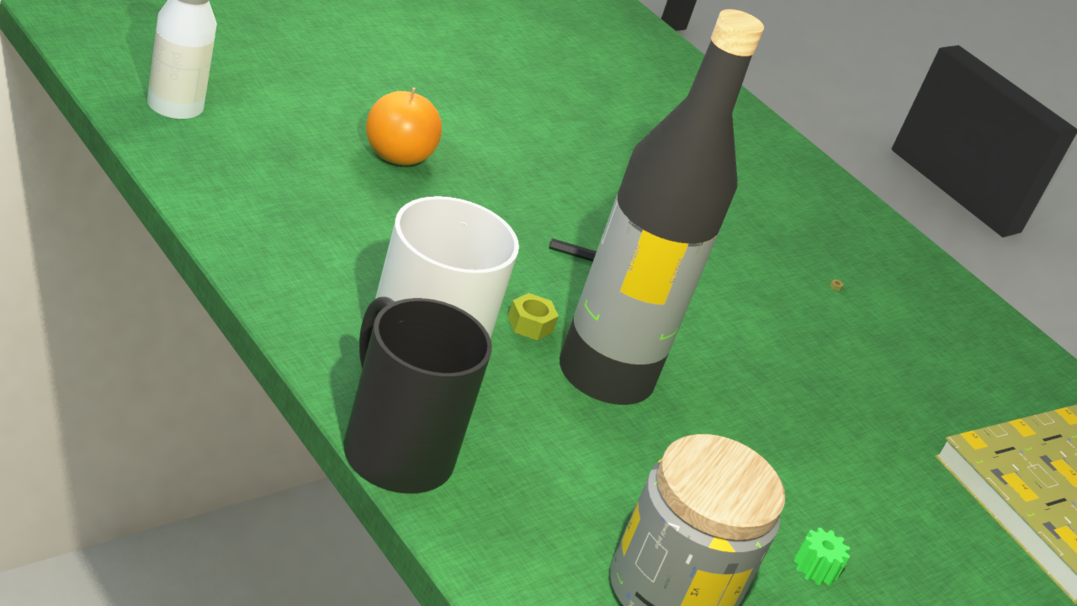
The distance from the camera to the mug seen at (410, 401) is 93 centimetres.
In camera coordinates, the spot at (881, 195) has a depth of 316 centimetres.
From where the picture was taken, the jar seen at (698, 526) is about 89 centimetres away.
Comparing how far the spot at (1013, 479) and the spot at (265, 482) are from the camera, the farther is the spot at (265, 482).
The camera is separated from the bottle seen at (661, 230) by 102 centimetres.
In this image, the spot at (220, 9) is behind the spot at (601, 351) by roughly 33 centimetres.
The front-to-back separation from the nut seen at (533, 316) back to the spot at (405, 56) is 30 centimetres.
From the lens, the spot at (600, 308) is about 107 centimetres away.
